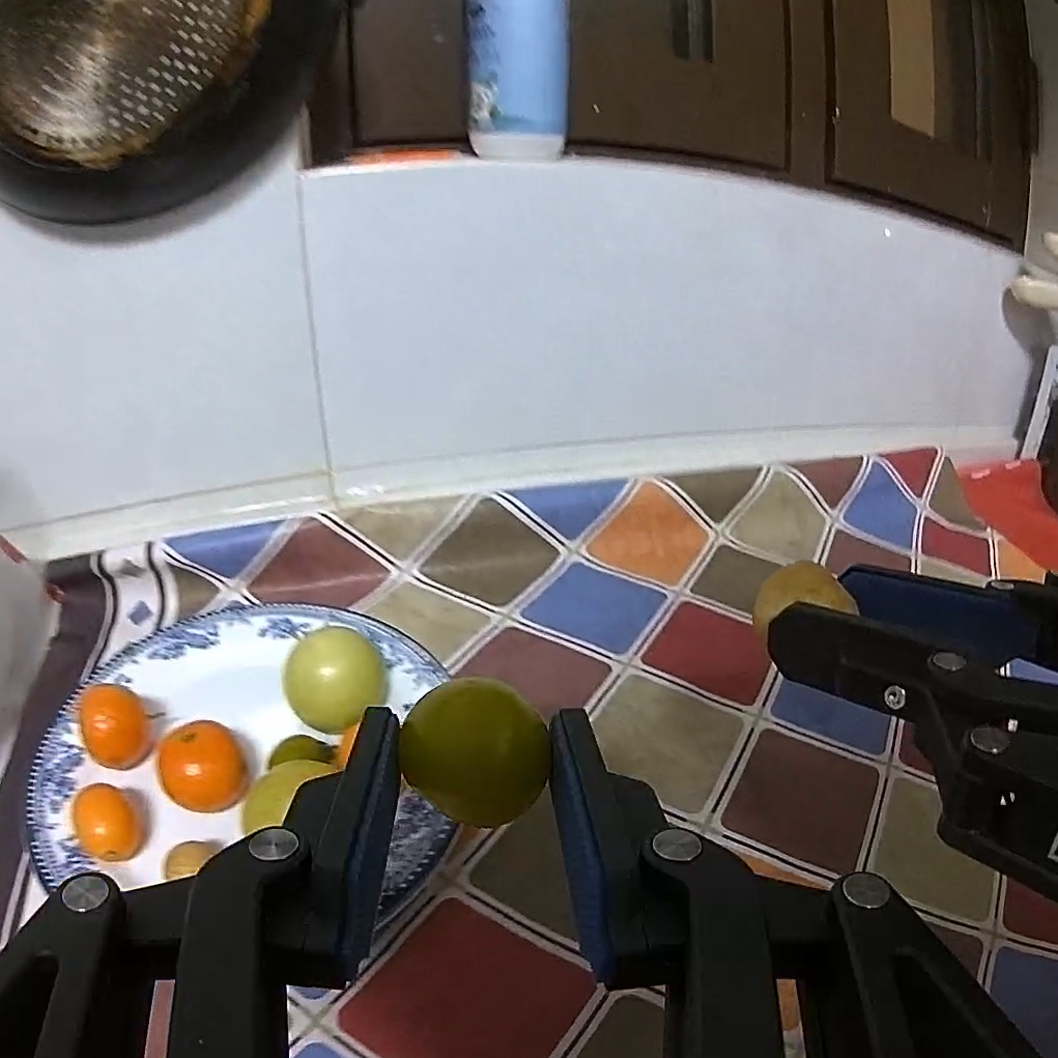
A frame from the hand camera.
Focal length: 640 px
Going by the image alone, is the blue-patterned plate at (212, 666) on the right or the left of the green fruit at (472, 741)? Left.
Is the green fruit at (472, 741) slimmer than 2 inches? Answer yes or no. Yes.
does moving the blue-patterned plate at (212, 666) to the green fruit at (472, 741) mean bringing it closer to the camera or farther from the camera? Closer.
